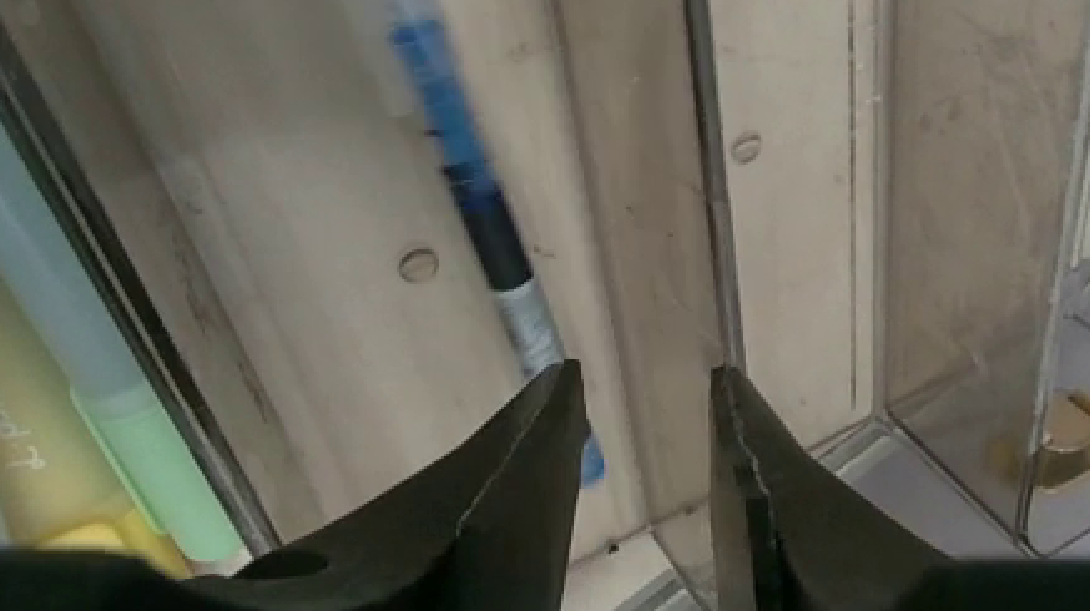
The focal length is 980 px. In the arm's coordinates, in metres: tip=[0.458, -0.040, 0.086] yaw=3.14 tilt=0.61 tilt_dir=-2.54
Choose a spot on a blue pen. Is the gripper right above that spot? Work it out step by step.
Blue pen: at (447, 138)
Spot straight below the gripper: (497, 211)
Offset right in the picture ≈ -0.007 m
Offset up in the picture ≈ 0.016 m
Picture right, in the arm's axes = (cos(yaw), sin(yaw)) = (cos(3.14), sin(3.14)) = (-1.000, 0.002)
Picture up, in the arm's axes = (-sin(yaw), cos(yaw)) = (-0.002, -1.000)
Move = offset right * picture right + offset up * picture up = -0.007 * (-1.000, 0.002) + 0.016 * (-0.002, -1.000) = (0.007, -0.016) m
Target = tip + move = (0.458, -0.040) + (0.007, -0.016) = (0.465, -0.056) m
Distance to move = sqrt(0.007^2 + (-0.016)^2) = 0.017 m
Lined up (within 0.02 m)? 0.017 < 0.02, so yes
